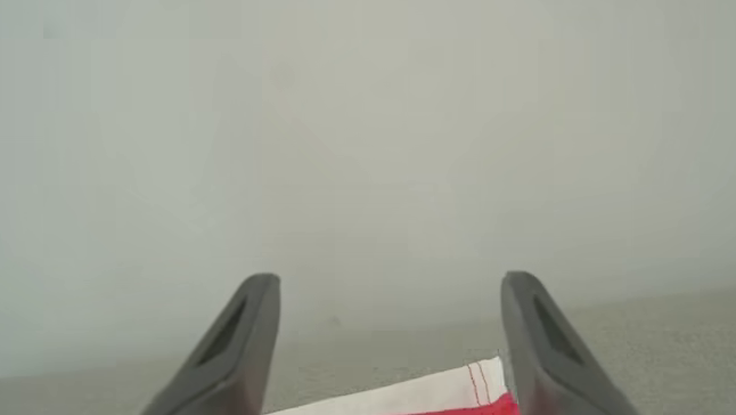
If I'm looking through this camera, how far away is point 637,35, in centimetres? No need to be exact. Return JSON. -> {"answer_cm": 40}
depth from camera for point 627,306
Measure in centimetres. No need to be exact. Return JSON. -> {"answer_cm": 33}
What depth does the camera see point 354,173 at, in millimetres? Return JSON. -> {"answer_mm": 493}
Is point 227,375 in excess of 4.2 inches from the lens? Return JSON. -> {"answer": false}
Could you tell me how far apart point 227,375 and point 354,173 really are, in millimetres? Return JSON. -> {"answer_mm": 414}
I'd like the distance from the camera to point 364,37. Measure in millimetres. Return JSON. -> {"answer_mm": 444}
